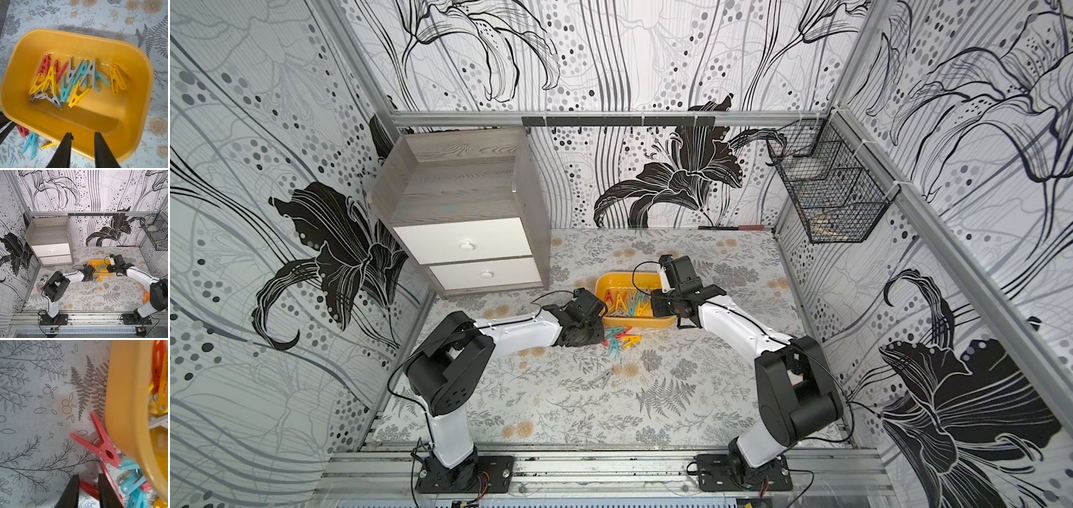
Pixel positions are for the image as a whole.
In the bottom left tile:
The camera depth at the spot at (46, 411) is 0.09 m.
From the viewpoint of this photo, the spot at (106, 364) is 0.10 m away.
From the lens, the spot at (83, 383) is about 0.10 m away.
The spot at (82, 495) is at a depth of 0.10 m.
Between the spot at (64, 486) and the spot at (69, 496), the one closer to the camera is the spot at (69, 496).
